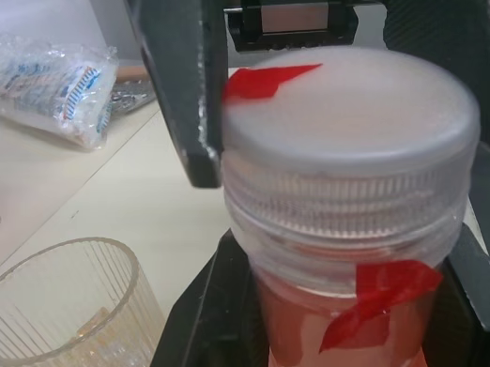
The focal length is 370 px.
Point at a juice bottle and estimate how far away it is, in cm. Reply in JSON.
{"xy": [358, 269], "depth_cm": 5.2}
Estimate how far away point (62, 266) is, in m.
0.186
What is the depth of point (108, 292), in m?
0.196
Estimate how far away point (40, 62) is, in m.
0.493
